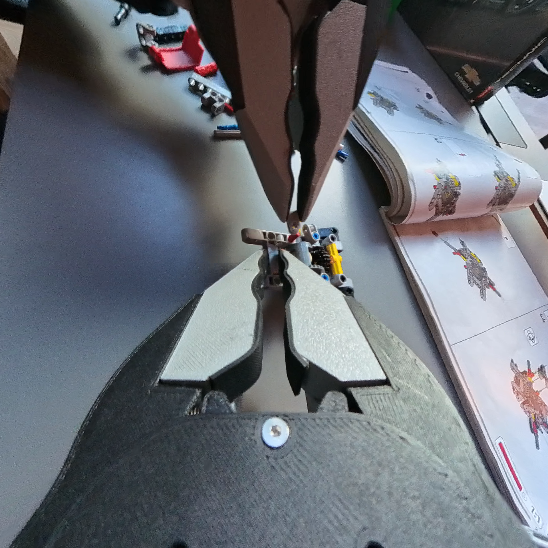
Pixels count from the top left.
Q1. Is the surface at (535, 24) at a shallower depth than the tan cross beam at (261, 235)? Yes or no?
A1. no

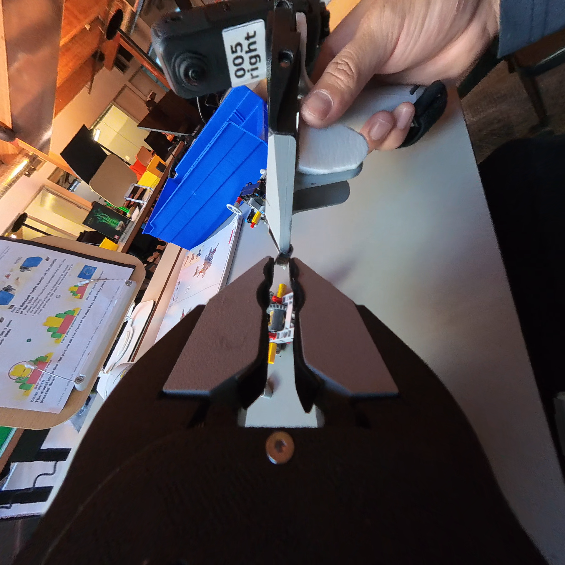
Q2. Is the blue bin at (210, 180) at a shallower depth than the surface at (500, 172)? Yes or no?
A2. no

